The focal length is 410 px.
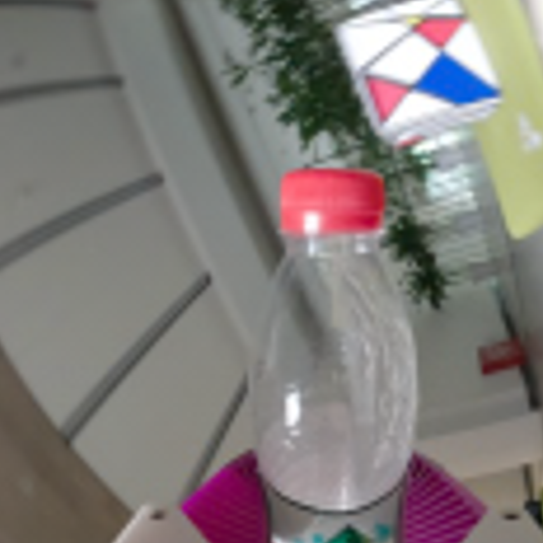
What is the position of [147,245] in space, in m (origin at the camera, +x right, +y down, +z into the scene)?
(-1.188, -0.250, 3.780)

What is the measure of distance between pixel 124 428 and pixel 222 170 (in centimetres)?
377.7

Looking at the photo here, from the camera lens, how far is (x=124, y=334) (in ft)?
10.567

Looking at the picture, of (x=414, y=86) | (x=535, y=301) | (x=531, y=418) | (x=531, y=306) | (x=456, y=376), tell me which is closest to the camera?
(x=414, y=86)

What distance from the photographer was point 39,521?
1.771 m

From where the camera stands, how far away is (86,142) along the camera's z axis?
330.7 centimetres

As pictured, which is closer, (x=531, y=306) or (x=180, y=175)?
(x=531, y=306)

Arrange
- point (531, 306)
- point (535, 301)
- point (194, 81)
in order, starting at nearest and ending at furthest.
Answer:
point (535, 301) → point (531, 306) → point (194, 81)

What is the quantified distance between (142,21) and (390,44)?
5.118m

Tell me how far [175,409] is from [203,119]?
12.761 feet

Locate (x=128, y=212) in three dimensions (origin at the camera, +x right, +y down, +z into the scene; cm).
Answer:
(-134.2, -54.6, 363.6)

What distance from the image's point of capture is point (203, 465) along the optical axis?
3.502 metres

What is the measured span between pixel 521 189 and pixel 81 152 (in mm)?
3496

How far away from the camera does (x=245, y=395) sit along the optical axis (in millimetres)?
4454

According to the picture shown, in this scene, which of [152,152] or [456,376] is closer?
[152,152]

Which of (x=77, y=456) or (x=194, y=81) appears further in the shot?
(x=194, y=81)

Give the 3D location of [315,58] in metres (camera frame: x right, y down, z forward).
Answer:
(0.331, -1.879, 3.249)

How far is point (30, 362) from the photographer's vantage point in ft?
7.719

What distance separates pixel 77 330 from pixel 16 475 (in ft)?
4.092

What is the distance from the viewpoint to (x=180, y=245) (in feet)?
13.837

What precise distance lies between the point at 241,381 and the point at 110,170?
2629 mm

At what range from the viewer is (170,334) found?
373.2 centimetres

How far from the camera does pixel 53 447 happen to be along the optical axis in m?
2.121
